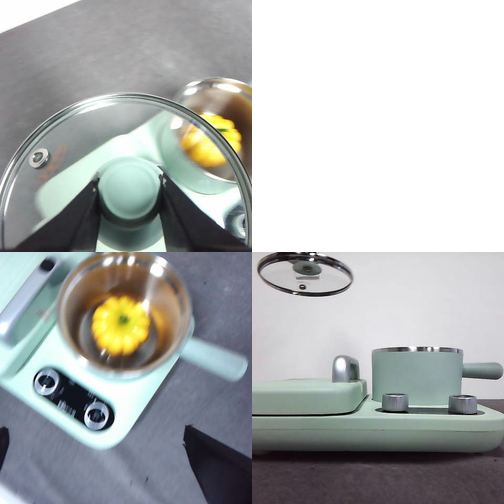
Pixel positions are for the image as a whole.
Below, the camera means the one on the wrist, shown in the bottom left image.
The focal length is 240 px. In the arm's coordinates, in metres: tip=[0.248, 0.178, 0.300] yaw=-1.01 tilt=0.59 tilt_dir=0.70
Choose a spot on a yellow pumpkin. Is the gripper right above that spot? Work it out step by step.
Yellow pumpkin: pixel (121, 324)
Going straight down, the gripper lands at: (109, 430)
Gap right in the picture ≈ 0.017 m
Gap up in the picture ≈ 0.133 m
Picture right, in the arm's axes = (cos(yaw), sin(yaw)) = (cos(-1.01), sin(-1.01)) = (0.532, -0.847)
Picture up, in the arm's axes = (-sin(yaw), cos(yaw)) = (0.847, 0.532)
Move = gap right · picture right + gap up · picture up = 0.017 · (0.532, -0.847) + 0.133 · (0.847, 0.532) = (0.122, 0.056) m
Goal = tip + move = (0.248, 0.178) + (0.122, 0.056) = (0.370, 0.234) m
Distance to move = √(0.122² + 0.056²) = 0.134 m
Lined up (within 0.02 m)? 0.134 ≥ 0.02, so no
